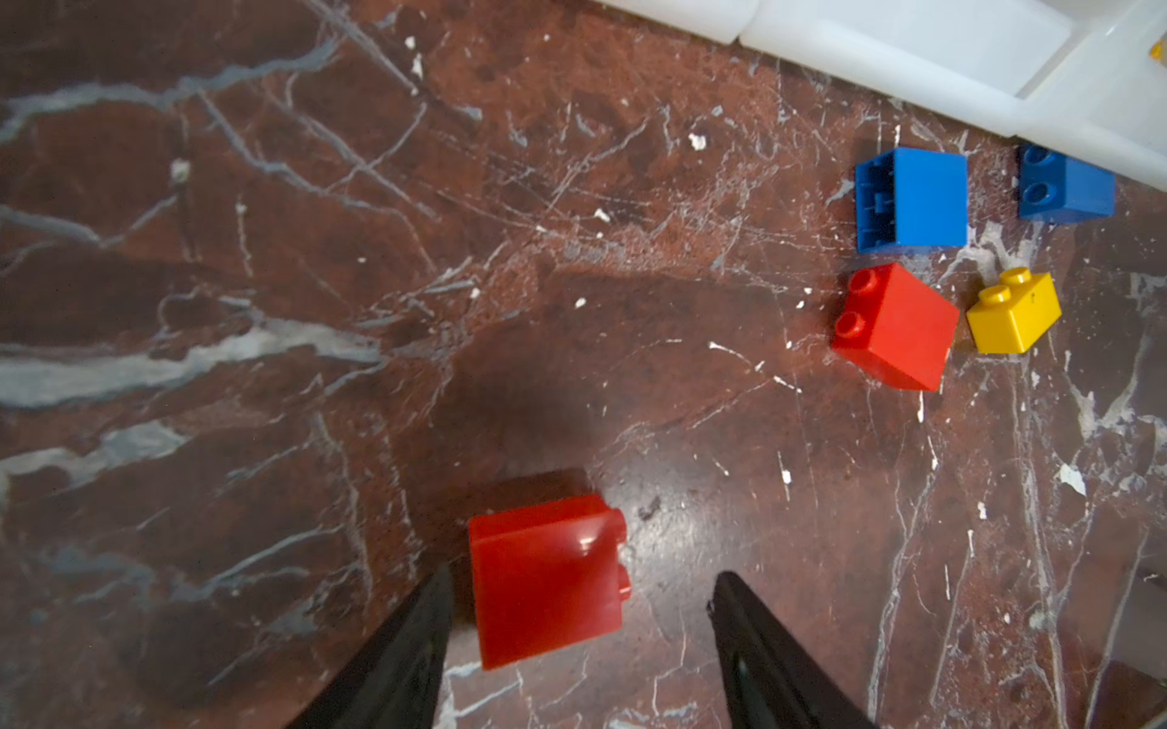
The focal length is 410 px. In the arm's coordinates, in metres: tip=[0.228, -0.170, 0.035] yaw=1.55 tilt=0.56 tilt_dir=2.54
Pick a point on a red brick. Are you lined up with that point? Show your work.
Red brick: at (537, 568)
Going straight down, the gripper lands at: (559, 569)
Error right in the image: about -0.006 m
Error up in the image: about 0.002 m
Image right, in the arm's axes = (cos(yaw), sin(yaw)) = (cos(1.55), sin(1.55)) = (0.021, 1.000)
Image up, in the arm's axes = (-sin(yaw), cos(yaw)) = (-1.000, 0.021)
Move = error right * image right + error up * image up = -0.006 * (0.021, 1.000) + 0.002 * (-1.000, 0.021) = (-0.002, -0.006) m
Target = tip + move = (0.228, -0.170) + (-0.002, -0.006) = (0.226, -0.176) m
Length of the move = sqrt((-0.002)^2 + (-0.006)^2) = 0.006 m
Lined up (within 0.02 m)? 0.006 < 0.02, so yes
